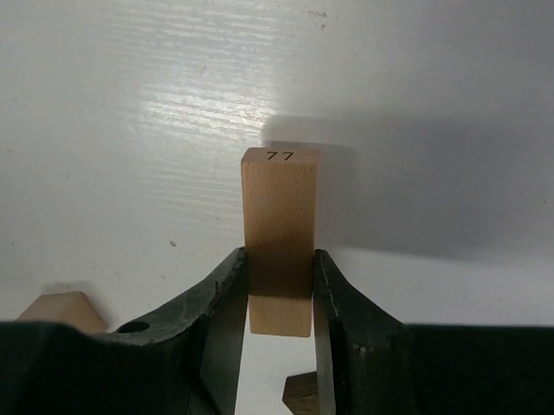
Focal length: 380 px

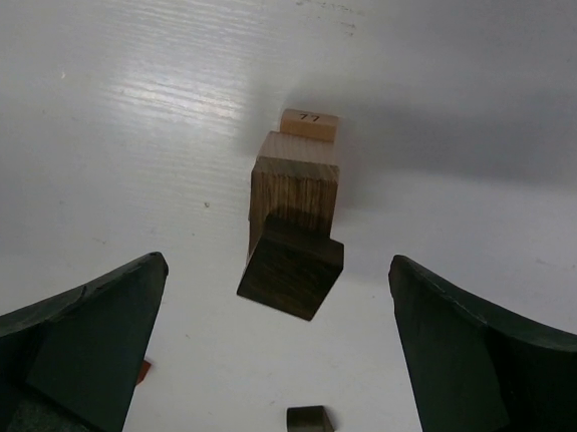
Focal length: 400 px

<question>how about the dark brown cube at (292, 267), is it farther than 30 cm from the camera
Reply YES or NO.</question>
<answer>NO</answer>
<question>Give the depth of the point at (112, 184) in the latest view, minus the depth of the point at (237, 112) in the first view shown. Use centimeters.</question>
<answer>7.6 cm</answer>
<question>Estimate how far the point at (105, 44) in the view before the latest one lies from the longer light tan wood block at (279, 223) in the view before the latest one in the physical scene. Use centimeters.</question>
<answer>about 8.6 cm</answer>
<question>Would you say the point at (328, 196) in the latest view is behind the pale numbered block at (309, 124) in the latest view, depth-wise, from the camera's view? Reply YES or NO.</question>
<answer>NO</answer>
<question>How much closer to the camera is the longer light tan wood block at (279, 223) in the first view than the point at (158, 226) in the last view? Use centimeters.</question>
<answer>9.7 cm</answer>
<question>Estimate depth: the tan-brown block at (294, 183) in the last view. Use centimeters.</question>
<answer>about 13.3 cm</answer>
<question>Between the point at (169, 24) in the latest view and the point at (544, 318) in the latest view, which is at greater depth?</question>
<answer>the point at (544, 318) in the latest view</answer>
